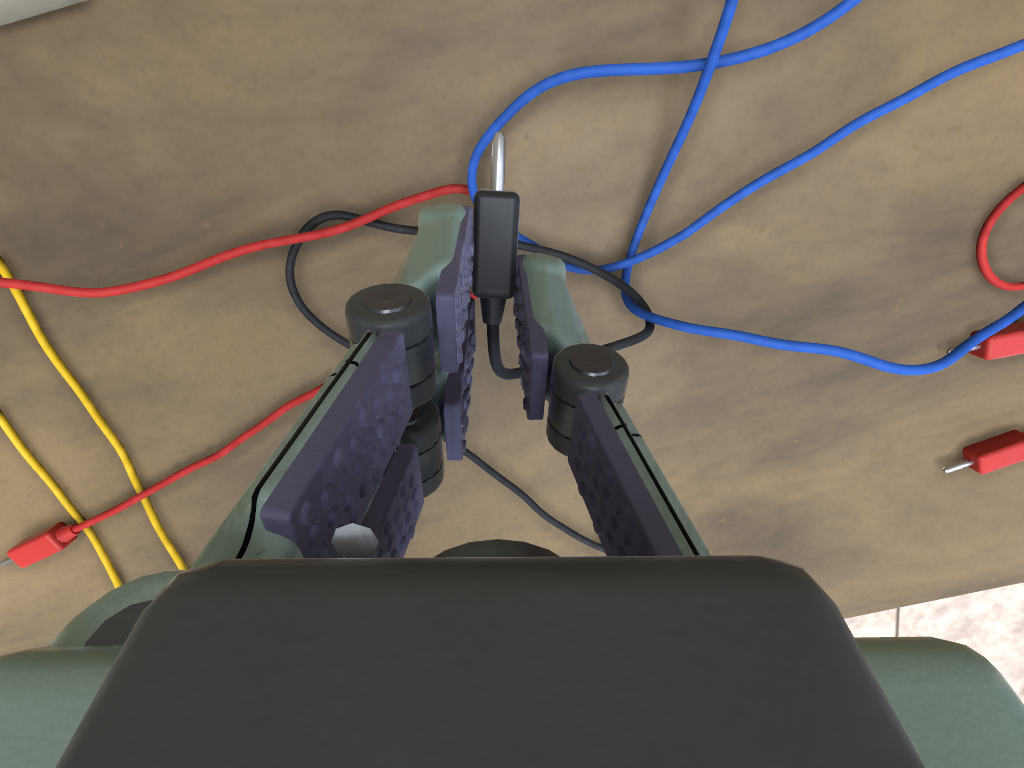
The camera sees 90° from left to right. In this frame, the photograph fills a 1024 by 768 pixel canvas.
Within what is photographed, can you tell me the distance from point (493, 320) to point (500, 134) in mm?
48

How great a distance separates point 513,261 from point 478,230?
0.040 feet

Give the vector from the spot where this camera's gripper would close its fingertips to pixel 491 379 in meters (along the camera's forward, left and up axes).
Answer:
(0.116, 0.005, -0.016)

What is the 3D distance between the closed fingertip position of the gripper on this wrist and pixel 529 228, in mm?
104

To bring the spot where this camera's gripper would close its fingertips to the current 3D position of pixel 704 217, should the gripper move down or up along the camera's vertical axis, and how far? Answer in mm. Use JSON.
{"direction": "up", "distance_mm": 48}

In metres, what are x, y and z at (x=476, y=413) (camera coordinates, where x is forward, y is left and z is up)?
(0.254, 0.018, -0.015)

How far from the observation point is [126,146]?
20.6 centimetres

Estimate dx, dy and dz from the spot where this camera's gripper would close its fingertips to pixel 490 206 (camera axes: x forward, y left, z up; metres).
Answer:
(0.000, 0.001, 0.028)

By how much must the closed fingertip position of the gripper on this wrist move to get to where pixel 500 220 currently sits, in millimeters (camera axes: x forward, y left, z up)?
(1, -2, 24)

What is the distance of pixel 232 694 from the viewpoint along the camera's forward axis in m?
0.019

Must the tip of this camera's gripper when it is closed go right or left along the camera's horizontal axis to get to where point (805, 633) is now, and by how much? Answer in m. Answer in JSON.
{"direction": "right", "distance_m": 0.017}

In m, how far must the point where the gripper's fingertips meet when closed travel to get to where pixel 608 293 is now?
0.116

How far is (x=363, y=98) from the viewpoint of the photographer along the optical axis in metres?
0.202

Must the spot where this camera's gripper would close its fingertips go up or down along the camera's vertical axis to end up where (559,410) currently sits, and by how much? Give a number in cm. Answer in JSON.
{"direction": "down", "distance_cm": 2.3}

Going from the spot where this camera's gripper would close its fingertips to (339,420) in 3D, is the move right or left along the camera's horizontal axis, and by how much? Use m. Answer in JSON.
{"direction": "left", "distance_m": 0.018}

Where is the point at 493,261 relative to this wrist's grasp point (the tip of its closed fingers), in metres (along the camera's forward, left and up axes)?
(0.005, 0.000, 0.015)

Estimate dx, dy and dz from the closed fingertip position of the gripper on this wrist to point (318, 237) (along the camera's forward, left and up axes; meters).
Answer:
(0.080, 0.075, 0.043)

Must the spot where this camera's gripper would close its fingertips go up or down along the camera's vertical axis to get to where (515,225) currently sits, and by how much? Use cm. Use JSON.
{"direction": "up", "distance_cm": 2.3}

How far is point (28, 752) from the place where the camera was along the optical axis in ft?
0.113
